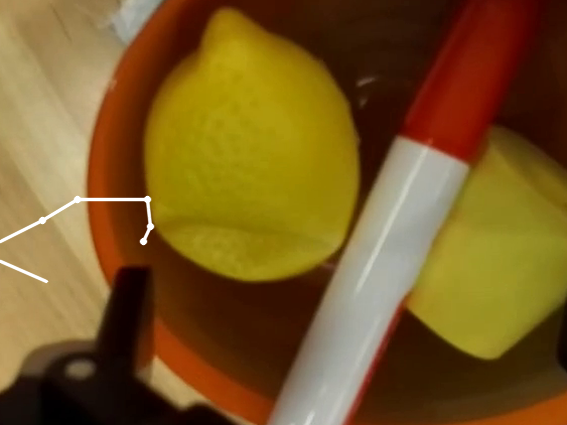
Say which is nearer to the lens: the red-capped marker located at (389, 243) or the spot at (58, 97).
red-capped marker located at (389, 243)
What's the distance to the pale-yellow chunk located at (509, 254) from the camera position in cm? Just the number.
16.4
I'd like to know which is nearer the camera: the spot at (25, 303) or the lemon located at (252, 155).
lemon located at (252, 155)
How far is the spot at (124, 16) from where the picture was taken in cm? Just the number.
19.9
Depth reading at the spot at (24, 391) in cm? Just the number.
11.1
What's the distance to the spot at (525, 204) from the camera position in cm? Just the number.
16.1
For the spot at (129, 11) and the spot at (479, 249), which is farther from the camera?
spot at (129, 11)
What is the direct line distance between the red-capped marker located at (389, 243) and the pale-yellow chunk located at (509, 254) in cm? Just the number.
2.6
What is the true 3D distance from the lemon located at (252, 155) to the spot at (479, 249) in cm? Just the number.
5.5
